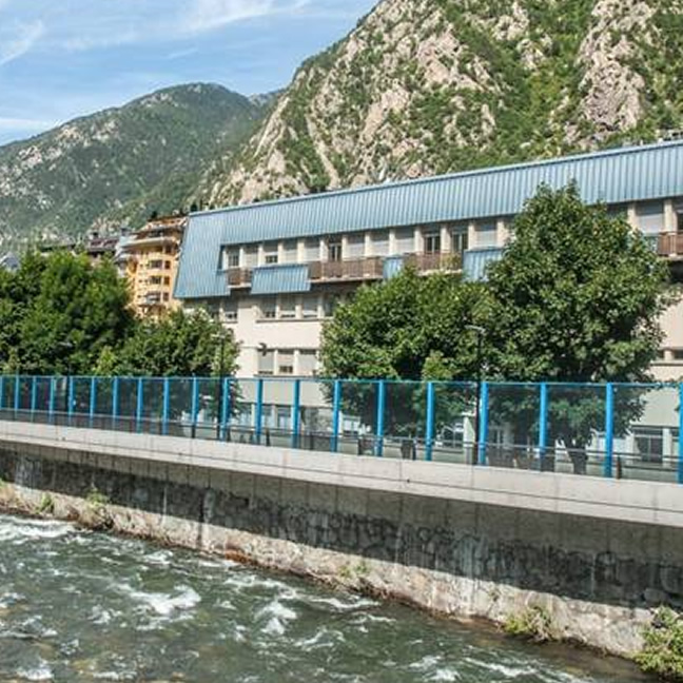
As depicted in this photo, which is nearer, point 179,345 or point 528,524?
point 528,524

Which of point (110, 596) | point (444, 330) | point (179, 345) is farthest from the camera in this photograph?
point (179, 345)

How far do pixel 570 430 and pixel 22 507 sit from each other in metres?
24.2

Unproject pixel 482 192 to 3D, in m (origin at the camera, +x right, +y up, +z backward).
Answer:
(6.51, 6.90, -44.75)

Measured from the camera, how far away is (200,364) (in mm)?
50406

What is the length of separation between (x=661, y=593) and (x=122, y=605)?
1181 cm

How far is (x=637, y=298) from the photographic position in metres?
27.4

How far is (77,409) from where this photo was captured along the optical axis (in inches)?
1430

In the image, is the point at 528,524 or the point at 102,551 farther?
the point at 102,551

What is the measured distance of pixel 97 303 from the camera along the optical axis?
5588cm

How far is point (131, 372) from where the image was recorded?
4953 centimetres

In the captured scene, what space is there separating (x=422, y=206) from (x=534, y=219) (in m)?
18.6

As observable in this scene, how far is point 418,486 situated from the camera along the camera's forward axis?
21.8 m

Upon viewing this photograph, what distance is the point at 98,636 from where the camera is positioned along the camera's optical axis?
19.6 m

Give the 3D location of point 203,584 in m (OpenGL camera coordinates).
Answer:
(-3.44, -6.08, -24.19)

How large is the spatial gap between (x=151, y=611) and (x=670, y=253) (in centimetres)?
2573

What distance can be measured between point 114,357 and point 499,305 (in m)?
27.5

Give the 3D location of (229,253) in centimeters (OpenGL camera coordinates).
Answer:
(-657, 515, -5659)

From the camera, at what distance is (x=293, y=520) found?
83.8 ft

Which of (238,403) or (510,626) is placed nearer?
(510,626)

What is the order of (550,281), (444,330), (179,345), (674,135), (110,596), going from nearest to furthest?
(110,596) → (550,281) → (444,330) → (179,345) → (674,135)

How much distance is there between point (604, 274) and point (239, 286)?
30.6m

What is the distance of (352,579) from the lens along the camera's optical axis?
2359cm
